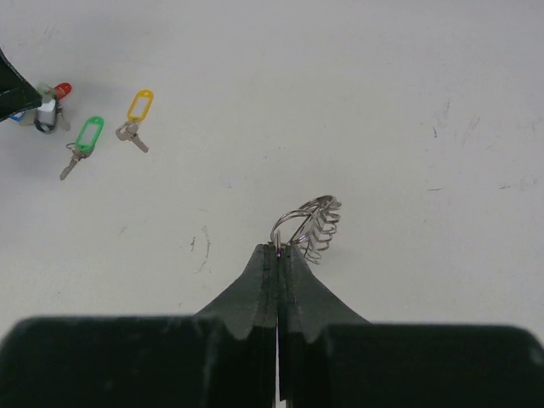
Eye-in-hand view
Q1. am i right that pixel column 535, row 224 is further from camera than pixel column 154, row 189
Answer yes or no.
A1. no

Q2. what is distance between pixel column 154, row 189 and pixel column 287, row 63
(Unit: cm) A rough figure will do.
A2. around 22 centimeters

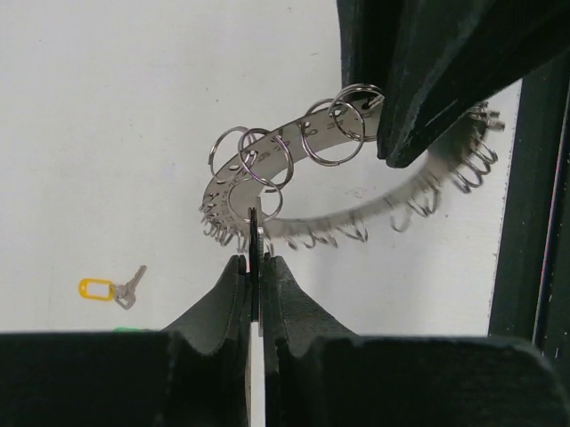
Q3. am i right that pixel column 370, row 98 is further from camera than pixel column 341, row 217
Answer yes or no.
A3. no

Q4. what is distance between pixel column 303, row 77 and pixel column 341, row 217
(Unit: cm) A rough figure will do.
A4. around 13 centimeters

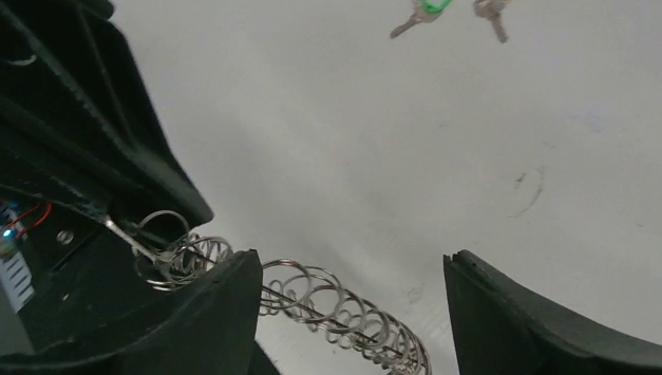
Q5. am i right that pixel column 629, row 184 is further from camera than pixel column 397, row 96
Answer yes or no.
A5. no

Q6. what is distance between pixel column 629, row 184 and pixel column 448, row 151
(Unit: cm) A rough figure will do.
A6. around 13 centimeters

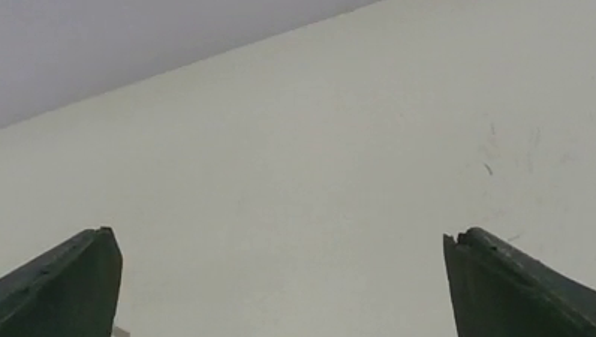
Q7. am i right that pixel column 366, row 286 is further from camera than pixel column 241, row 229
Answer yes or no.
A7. no

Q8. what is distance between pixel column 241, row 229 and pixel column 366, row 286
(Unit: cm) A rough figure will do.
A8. around 14 centimeters

